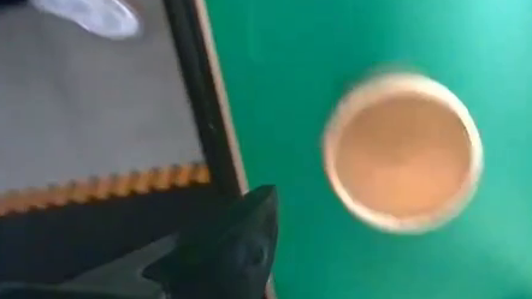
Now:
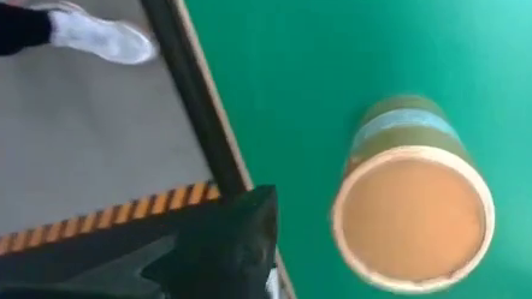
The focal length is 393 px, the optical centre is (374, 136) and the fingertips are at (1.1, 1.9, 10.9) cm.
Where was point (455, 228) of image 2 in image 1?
[441, 168]
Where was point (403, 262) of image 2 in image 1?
[386, 195]
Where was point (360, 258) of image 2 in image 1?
[347, 188]
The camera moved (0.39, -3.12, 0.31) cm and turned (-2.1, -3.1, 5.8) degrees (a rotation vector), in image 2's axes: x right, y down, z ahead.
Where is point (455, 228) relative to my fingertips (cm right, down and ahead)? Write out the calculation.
Same point in image 1: (441, 168)
Lens distortion: small
Without the rotation = (441, 168) rotated by (2.1, 3.1, -5.8) degrees = (465, 146)
Disparity in y = 146 − 228 = -82 px
Pixels from centre = 146 − 136 = 10 px
Depth = (focal length × move down − pixels from centre × move ahead) ÷ disparity = (393 × (-3.12) − 10 × 0.31) ÷ (-82) = (-1226.16 − 3.1) ÷ (-82) = -1229.26 ÷ (-82) = 15.0 cm
Right of the camera = (x − centre x) × depth ÷ focal length = (455 − 374) × 15.0 ÷ 393 = 3.1 cm
Down from the camera = (y − centre y) × depth ÷ focal length = (228 − 136) × 15.0 ÷ 393 = 3.5 cm
From the fingertips = (right, down, depth) − fingertips = (3.1, 3.5, 15.0) − (1.1, 1.9, 10.9) = (2.0, 1.6, 4.1) cm
Between the fingers? no
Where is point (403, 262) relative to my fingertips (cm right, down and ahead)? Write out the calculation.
Same point in image 1: (386, 195)
Lens distortion: small
Without the rotation = (386, 195) rotated by (2.1, 3.1, -5.8) degrees = (412, 178)
Disparity in y = 178 − 262 = -84 px
Pixels from centre = 178 − 136 = 42 px
Depth = (focal length × move down − pixels from centre × move ahead) ÷ disparity = (393 × (-3.12) − 42 × 0.31) ÷ (-84) = (-1226.16 − 13.02) ÷ (-84) = -1239.18 ÷ (-84) = 14.8 cm
Right of the camera = (x − centre x) × depth ÷ focal length = (403 − 374) × 14.8 ÷ 393 = 1.1 cm
Down from the camera = (y − centre y) × depth ÷ focal length = (262 − 136) × 14.8 ÷ 393 = 4.7 cm
From the fingertips = (right, down, depth) − fingertips = (1.1, 4.7, 14.8) − (1.1, 1.9, 10.9) = (0.0, 2.8, 3.9) cm
Between the fingers? no
